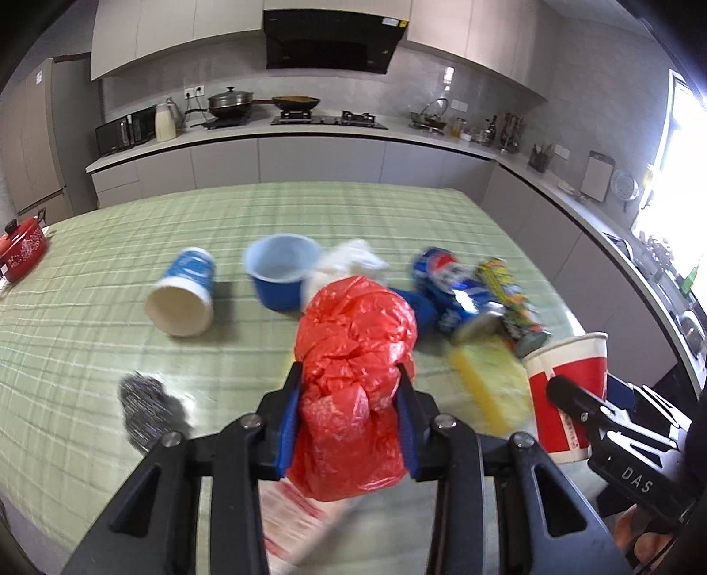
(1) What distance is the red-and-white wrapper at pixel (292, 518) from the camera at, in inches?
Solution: 5.8 in
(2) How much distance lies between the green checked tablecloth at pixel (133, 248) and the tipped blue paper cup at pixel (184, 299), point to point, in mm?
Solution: 253 mm
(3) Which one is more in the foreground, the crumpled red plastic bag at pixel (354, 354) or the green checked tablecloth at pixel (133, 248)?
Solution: the crumpled red plastic bag
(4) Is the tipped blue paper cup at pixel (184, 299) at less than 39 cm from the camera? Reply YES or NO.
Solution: YES
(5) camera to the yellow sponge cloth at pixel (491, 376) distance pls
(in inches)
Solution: 8.9 in
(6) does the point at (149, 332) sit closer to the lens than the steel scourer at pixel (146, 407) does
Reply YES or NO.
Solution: NO
